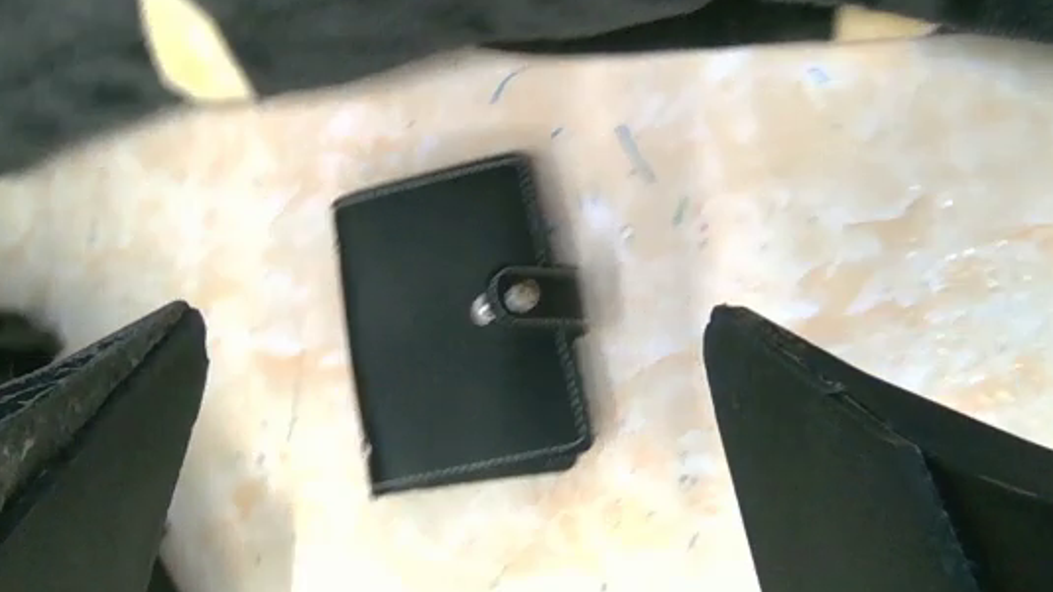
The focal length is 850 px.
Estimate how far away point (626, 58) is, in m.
0.308
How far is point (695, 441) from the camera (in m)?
0.275
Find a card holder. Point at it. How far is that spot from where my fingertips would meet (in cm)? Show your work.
Where the fingertips would meet: pixel (458, 322), depth: about 14.9 cm
Card holder: pixel (465, 311), depth: about 28.9 cm
Ahead = object depth - fingertip depth = 28.9 - 14.9 = 14.0 cm
Right of the fingertips: about -0.1 cm
Down from the fingertips: about 1.6 cm
Distance = sqrt(ahead^2 + right^2 + down^2) = sqrt(14.0^2 + (-0.1)^2 + 1.6^2) = 14.1 cm
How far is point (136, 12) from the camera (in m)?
0.296
